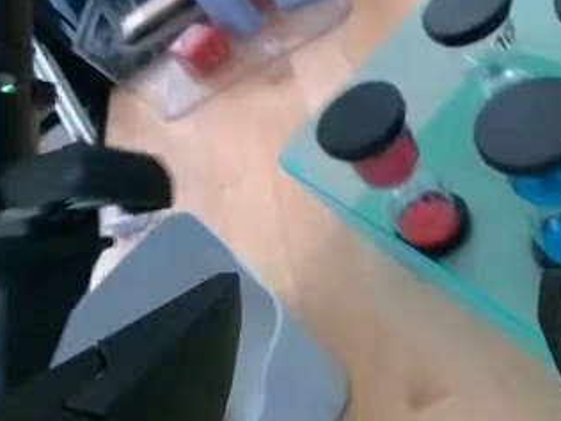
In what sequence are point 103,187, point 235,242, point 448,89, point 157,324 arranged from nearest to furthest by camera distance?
point 157,324 < point 103,187 < point 448,89 < point 235,242

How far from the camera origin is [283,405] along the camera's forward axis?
26.6 centimetres

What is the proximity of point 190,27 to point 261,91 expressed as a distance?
0.15 meters

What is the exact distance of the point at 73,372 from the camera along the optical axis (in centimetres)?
7.2

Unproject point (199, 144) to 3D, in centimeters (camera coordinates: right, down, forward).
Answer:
(-7.3, -6.1, 54.5)

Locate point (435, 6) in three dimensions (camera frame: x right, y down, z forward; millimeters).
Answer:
(81, -107, 293)

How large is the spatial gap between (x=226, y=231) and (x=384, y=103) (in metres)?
0.21

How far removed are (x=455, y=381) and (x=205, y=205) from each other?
0.27 m

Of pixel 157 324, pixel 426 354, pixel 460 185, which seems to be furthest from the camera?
pixel 460 185

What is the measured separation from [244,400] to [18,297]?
15.9 centimetres

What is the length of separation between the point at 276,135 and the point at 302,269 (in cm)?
14.6

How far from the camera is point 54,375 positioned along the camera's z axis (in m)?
0.07

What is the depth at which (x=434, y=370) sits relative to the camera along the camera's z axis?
0.944 ft

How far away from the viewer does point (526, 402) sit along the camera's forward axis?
253mm

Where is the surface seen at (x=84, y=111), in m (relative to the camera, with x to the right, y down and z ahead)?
(-0.228, -0.117, 0.702)

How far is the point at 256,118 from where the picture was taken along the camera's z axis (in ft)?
1.70

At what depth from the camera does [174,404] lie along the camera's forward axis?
0.257 feet

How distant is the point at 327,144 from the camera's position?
275 mm

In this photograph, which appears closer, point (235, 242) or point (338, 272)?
point (338, 272)

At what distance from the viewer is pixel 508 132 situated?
0.715 feet

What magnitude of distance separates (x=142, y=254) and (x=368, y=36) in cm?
27.6

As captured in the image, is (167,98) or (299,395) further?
(167,98)

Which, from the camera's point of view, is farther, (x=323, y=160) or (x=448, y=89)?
(x=448, y=89)
